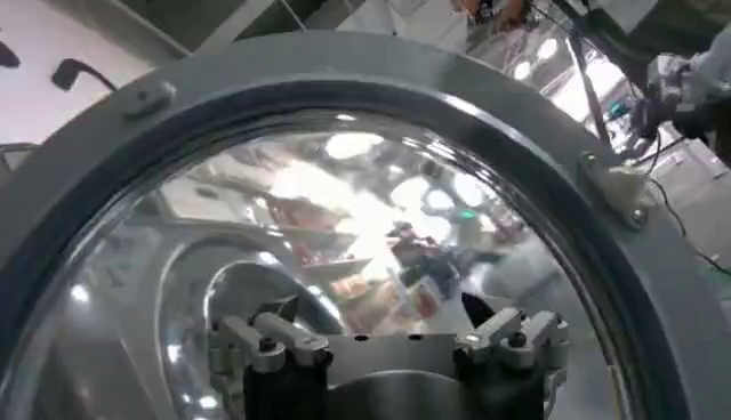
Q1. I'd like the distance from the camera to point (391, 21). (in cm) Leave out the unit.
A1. 520.0

